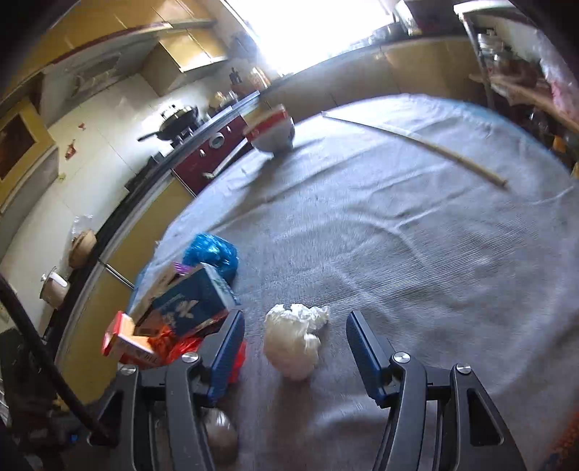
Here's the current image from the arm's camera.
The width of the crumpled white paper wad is 3.8cm.
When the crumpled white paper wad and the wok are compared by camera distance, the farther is the wok.
